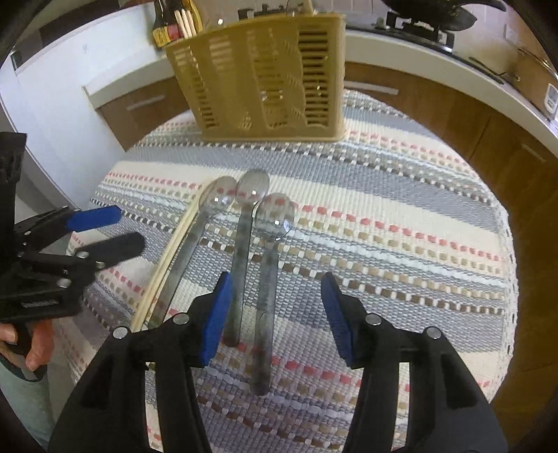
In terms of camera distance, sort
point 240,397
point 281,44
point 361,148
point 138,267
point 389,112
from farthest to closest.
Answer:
point 389,112 > point 361,148 > point 138,267 > point 281,44 > point 240,397

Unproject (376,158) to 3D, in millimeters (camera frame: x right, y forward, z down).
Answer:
(108, 208, -75)

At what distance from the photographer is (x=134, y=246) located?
0.13 m

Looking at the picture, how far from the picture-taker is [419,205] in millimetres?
172

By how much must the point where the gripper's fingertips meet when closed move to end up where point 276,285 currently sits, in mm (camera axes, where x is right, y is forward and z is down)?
(-2, 27, 8)

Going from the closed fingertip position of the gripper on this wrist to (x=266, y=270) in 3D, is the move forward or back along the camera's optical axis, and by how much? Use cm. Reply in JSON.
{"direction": "forward", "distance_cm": 3.4}

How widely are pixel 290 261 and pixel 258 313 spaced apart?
46 mm

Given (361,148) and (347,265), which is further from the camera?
(361,148)

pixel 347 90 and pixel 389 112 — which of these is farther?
pixel 347 90

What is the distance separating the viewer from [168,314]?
155 mm

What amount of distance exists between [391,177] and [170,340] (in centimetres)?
22.1

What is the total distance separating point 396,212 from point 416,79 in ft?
0.91

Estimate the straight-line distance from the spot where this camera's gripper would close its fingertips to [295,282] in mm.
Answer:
30

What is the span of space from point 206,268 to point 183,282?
0.081ft

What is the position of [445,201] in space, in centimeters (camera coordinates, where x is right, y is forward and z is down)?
(17.2, 16.9, -2.6)

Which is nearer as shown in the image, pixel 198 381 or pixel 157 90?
pixel 198 381

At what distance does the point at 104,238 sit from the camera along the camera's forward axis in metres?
0.21

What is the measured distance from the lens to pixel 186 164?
0.25 m

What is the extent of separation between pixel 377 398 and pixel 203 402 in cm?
14.0

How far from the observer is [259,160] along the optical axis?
0.750ft

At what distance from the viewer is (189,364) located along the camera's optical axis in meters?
0.06

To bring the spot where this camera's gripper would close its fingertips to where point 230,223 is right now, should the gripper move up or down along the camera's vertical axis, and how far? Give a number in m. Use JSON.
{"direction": "up", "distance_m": 0.039}

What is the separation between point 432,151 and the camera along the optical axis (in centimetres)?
20.4

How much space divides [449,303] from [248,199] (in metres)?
0.20

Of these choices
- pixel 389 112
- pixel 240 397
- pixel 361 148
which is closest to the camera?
pixel 240 397

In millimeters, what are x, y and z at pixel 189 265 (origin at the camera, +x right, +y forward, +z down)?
(-77, 176, 34)

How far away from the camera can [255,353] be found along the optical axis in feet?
0.43
